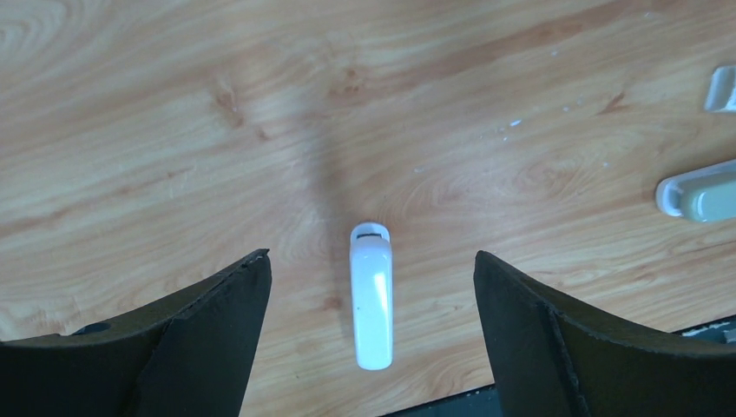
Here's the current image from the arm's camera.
1. What's the white stapler at 372,301's width?
(a) 7 millimetres
(b) 54 millimetres
(c) 14 millimetres
(d) 28 millimetres
(d) 28 millimetres
2. Estimate how far from the lens the white stapler at 372,301 is.
(a) 378 millimetres
(b) 113 millimetres
(c) 253 millimetres
(d) 169 millimetres
(c) 253 millimetres
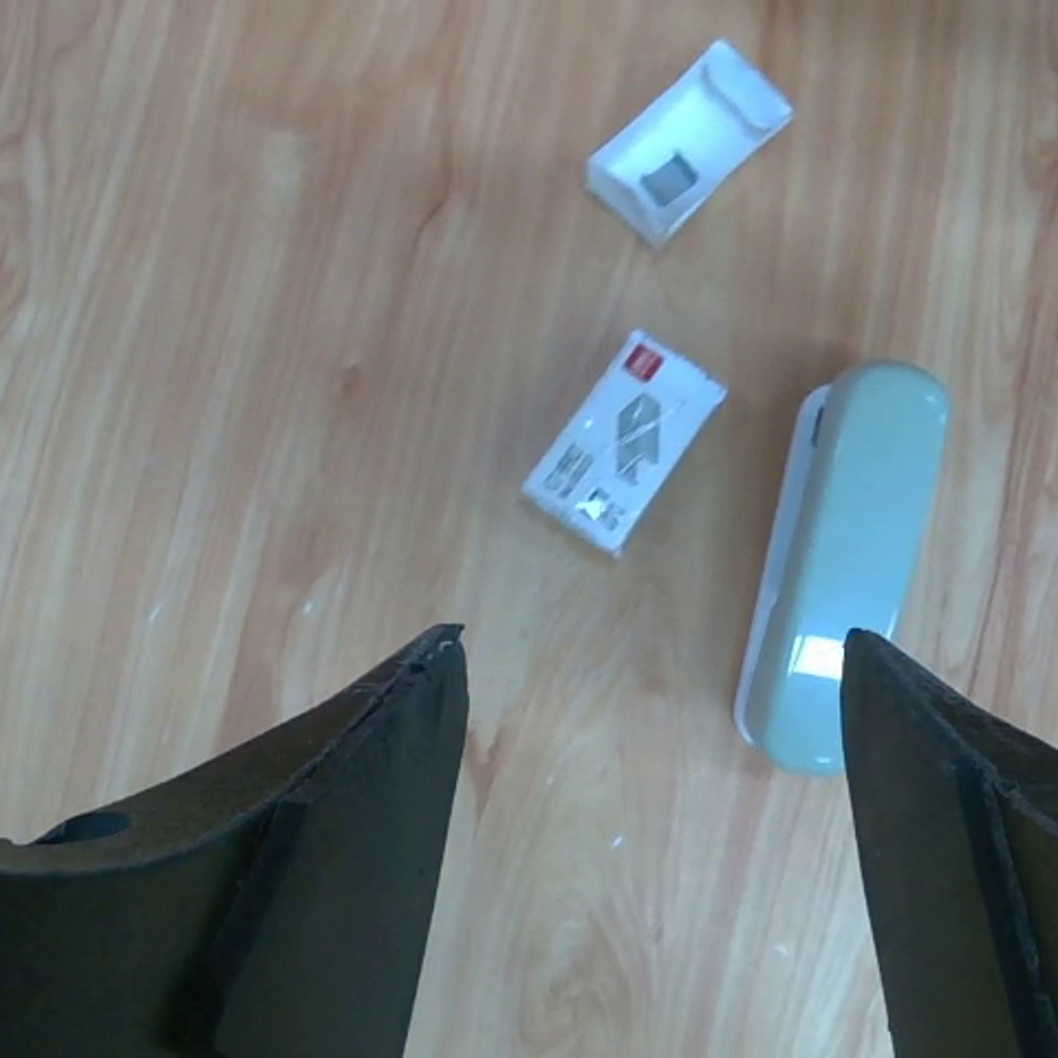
3. Estimate how far from the lens the grey-green stapler at 845,563 is.
(a) 230 millimetres
(b) 356 millimetres
(c) 551 millimetres
(a) 230 millimetres
